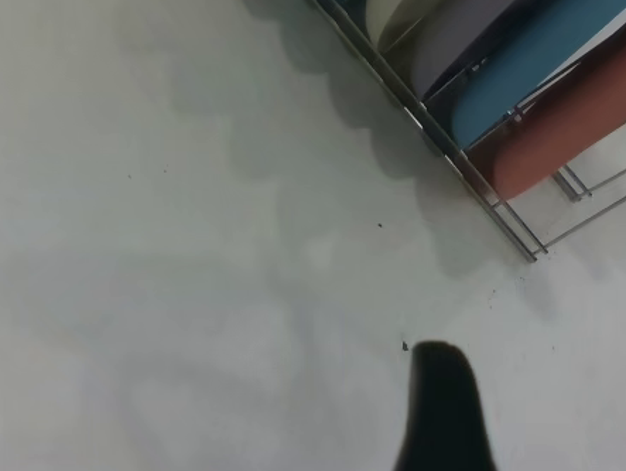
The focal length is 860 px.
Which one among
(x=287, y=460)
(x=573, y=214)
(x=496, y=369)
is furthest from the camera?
(x=573, y=214)

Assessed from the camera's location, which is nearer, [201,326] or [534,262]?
[201,326]

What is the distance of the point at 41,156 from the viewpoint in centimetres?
33.5

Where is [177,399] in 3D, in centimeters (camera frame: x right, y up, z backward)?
(-5.0, -6.1, -32.5)

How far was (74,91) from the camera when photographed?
358 mm

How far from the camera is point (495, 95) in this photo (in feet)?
1.34

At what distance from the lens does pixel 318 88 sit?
1.481ft

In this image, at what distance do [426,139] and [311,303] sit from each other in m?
0.15

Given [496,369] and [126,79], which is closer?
[126,79]

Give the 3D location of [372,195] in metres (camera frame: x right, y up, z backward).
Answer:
(0.030, 0.020, -0.439)

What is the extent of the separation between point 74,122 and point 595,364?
0.31 metres

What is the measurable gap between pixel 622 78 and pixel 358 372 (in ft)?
0.56

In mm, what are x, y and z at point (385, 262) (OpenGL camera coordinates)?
(35, -13, -423)

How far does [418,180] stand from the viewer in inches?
18.40

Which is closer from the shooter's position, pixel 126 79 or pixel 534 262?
pixel 126 79

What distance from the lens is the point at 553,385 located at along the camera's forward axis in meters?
0.46

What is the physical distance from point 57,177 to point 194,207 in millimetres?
60

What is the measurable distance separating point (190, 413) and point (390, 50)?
0.24m

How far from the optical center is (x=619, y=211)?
0.58 metres

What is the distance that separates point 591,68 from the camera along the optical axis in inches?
15.49

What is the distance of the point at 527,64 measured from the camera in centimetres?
38.6

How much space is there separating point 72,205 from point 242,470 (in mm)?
120

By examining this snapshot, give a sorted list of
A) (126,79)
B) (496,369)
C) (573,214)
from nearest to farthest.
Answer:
(126,79)
(496,369)
(573,214)
